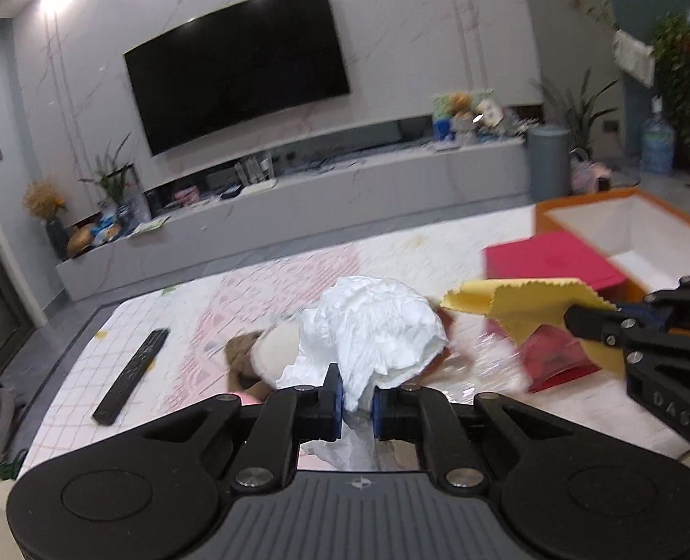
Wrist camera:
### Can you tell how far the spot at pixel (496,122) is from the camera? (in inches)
68.1 in

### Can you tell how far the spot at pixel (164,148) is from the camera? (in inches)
68.2 in

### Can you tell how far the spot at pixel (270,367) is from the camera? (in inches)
14.2 in

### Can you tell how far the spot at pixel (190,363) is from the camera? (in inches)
19.6 in

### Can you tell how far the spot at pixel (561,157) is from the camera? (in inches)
58.0 in

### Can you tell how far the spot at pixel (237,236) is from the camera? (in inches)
73.5 in

